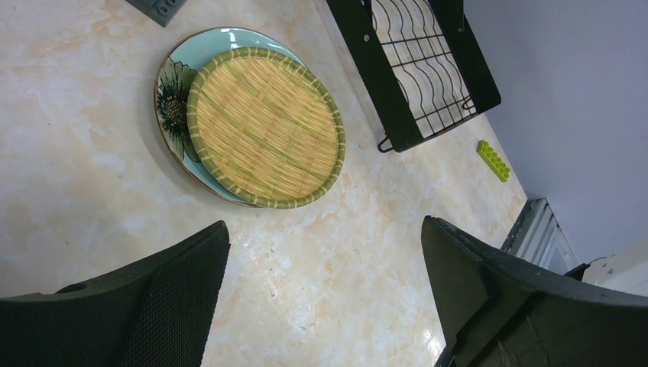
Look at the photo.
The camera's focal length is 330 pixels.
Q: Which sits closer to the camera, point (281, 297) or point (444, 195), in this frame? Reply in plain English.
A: Point (281, 297) sits closer.
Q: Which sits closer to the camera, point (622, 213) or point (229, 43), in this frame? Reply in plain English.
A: Point (229, 43) sits closer.
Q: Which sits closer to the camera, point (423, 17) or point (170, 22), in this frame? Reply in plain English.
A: Point (170, 22) sits closer.
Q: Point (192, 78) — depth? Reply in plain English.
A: Somewhere near 32.8 cm.
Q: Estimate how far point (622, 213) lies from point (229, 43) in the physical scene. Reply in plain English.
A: I'd say 81.9 cm.
